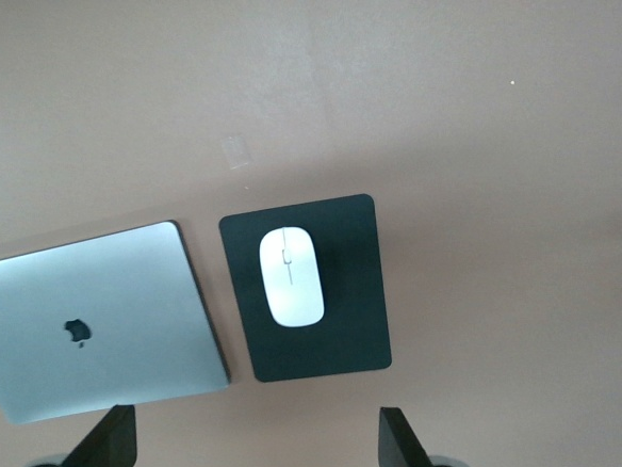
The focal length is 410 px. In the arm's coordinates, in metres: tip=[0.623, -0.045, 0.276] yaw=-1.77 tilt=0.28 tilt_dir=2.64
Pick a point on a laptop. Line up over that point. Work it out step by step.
Laptop: at (95, 324)
Where the gripper would land: (297, 224)
Offset right in the picture ≈ -0.235 m
Offset up in the picture ≈ -0.115 m
Picture right, in the arm's axes = (cos(yaw), sin(yaw)) = (cos(-1.77), sin(-1.77)) = (-0.198, -0.980)
Picture up, in the arm's axes = (-sin(yaw), cos(yaw)) = (0.980, -0.198)
Move = offset right * picture right + offset up * picture up = -0.235 * (-0.198, -0.980) + (-0.115) * (0.980, -0.198) = (-0.066, 0.253) m
Target = tip + move = (0.623, -0.045) + (-0.066, 0.253) = (0.557, 0.208) m
Distance to move = sqrt((-0.066)^2 + 0.253^2) = 0.261 m
Lined up before moving (within 0.02 m)? 0.261 >= 0.02, so no
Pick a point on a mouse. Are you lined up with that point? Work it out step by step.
Mouse: at (292, 282)
Where the gripper would land: (297, 224)
Offset right in the picture ≈ -0.005 m
Offset up in the picture ≈ -0.057 m
Picture right, in the arm's axes = (cos(yaw), sin(yaw)) = (cos(-1.77), sin(-1.77)) = (-0.198, -0.980)
Picture up, in the arm's axes = (-sin(yaw), cos(yaw)) = (0.980, -0.198)
Move = offset right * picture right + offset up * picture up = -0.005 * (-0.198, -0.980) + (-0.057) * (0.980, -0.198) = (-0.055, 0.016) m
Target = tip + move = (0.623, -0.045) + (-0.055, 0.016) = (0.568, -0.029) m
Distance to move = sqrt((-0.055)^2 + 0.016^2) = 0.057 m
Lined up (within 0.02 m)? 0.057 >= 0.02, so no
